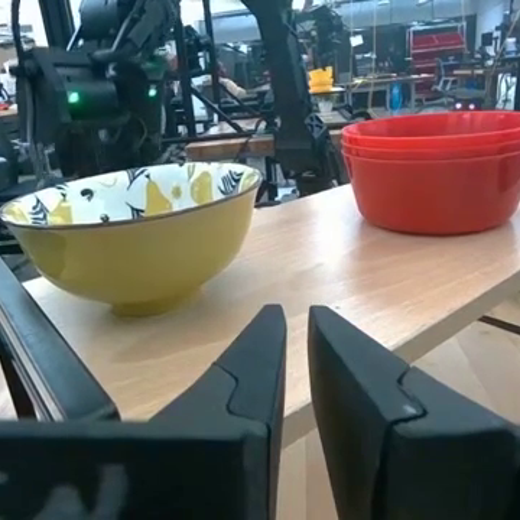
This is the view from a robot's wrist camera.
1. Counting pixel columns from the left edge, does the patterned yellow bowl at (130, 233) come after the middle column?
No.
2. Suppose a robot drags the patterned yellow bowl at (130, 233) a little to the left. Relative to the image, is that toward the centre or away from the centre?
Away from the centre.
